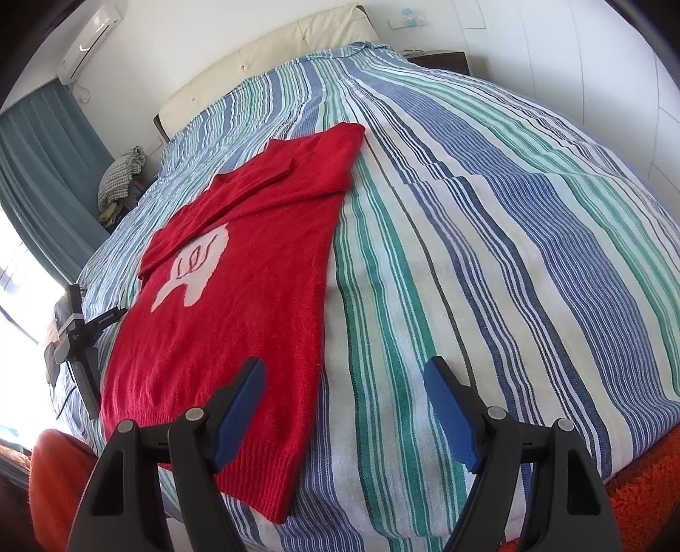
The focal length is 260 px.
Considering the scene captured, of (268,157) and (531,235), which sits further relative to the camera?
(268,157)

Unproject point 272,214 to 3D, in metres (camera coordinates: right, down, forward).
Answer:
(-0.076, -0.083, 0.265)

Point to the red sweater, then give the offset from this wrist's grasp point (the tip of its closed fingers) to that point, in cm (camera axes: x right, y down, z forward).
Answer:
[238,297], offset (-8.5, -3.2, 6.9)

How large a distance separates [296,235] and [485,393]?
0.619 ft

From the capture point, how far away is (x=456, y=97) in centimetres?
29.3

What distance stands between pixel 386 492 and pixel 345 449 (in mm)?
31

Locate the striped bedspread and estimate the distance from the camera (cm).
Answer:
(489, 255), 14.5 cm

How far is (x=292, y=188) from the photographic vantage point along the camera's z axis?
28.0cm

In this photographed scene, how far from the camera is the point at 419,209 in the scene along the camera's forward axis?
18.9cm

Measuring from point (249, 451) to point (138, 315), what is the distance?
0.865 feet

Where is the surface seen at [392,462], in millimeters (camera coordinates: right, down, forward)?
(24, 81, 104)

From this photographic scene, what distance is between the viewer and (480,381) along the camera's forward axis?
108 mm

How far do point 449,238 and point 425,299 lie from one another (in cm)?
5.1

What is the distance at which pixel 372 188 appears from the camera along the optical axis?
0.23m

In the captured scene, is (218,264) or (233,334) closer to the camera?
(233,334)

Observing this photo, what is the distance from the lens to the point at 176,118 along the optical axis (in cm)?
132.7

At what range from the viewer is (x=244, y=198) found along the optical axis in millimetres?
317

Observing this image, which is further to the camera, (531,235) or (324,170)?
(324,170)

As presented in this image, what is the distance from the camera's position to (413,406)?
0.12 m
